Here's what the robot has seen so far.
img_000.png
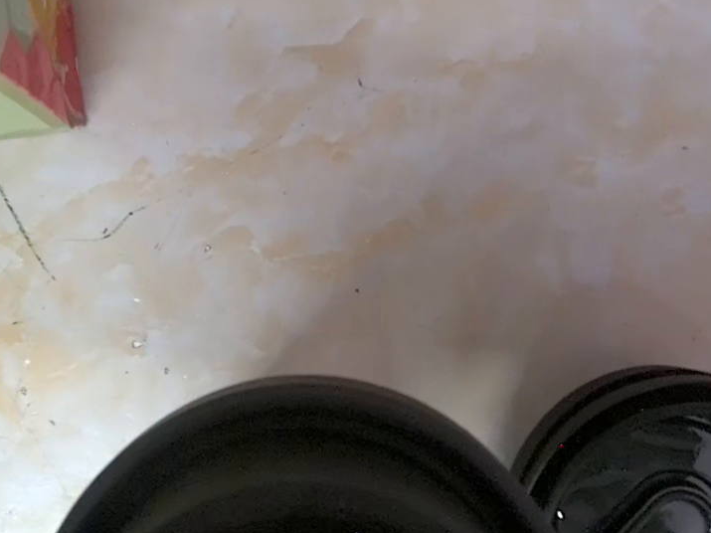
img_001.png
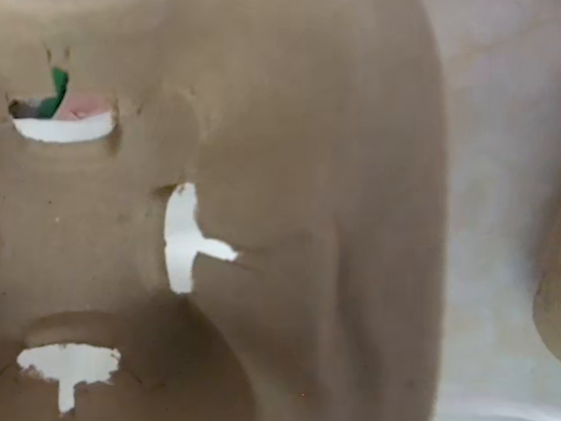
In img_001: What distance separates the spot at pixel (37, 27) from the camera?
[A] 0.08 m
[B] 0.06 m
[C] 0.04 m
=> A
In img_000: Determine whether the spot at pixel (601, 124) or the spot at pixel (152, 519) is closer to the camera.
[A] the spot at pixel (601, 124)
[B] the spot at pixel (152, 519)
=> B
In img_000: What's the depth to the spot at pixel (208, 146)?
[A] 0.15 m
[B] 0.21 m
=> B
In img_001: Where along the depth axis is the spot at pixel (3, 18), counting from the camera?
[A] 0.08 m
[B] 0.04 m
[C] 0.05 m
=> A
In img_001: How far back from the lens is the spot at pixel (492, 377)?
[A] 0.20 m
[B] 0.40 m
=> B
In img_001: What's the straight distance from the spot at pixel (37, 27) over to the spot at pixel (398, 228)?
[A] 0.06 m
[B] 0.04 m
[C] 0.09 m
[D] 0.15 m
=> A
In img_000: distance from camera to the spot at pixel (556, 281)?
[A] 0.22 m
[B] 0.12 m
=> A
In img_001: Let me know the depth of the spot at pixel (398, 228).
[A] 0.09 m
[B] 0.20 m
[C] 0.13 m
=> A
